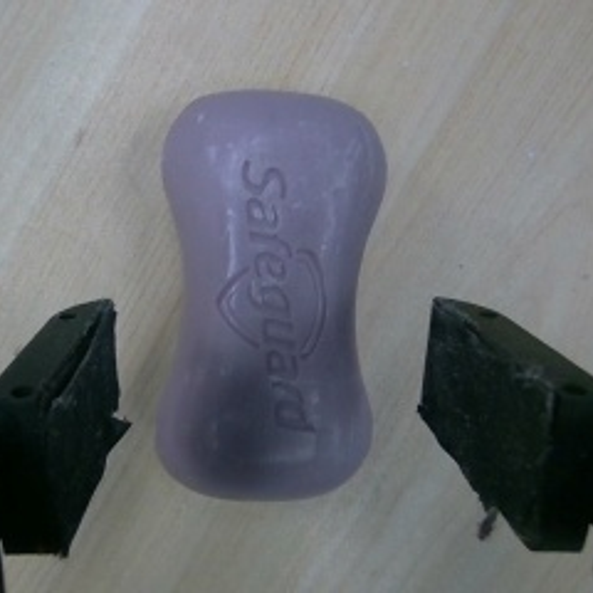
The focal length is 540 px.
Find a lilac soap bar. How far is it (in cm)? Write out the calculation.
Position in the image: (275, 161)
Endpoints: (267, 498), (275, 93)
Apparent size = sqrt((275 - 267)^2 + (498 - 93)^2) = 405 px
True size: about 9.0 cm
Depth = focal length * true size / apparent size = 540 * 9.0 / 405 = 12.0 cm
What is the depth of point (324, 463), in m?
0.119
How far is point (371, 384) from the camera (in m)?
0.149
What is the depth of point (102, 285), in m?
0.141
